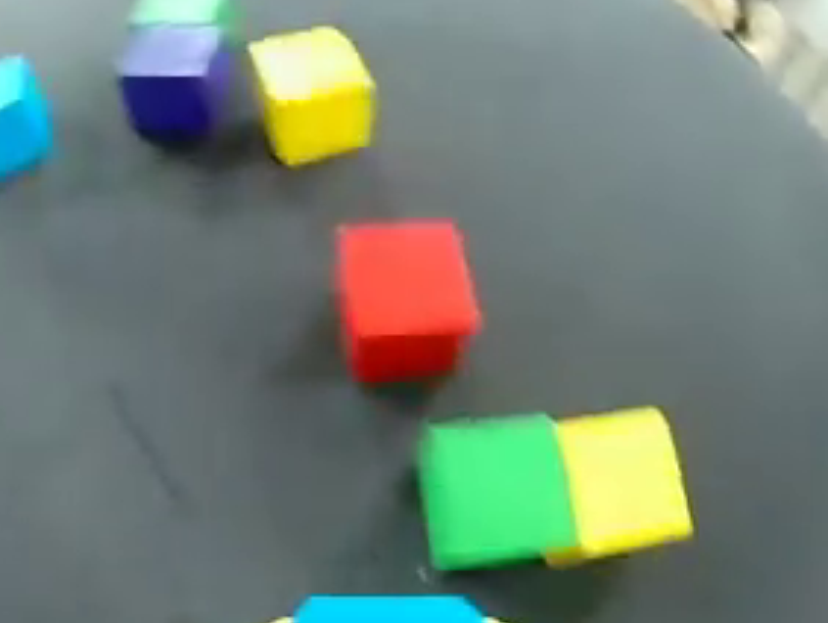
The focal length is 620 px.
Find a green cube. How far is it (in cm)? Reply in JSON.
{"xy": [491, 477], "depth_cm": 14.0}
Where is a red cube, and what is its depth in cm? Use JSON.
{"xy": [406, 295], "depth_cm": 15.2}
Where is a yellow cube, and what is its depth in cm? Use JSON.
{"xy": [315, 80], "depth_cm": 17.3}
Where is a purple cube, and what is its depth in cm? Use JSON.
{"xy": [171, 71], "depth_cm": 17.1}
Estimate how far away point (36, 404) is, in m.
0.165
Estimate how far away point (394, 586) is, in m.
0.158
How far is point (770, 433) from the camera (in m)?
0.181
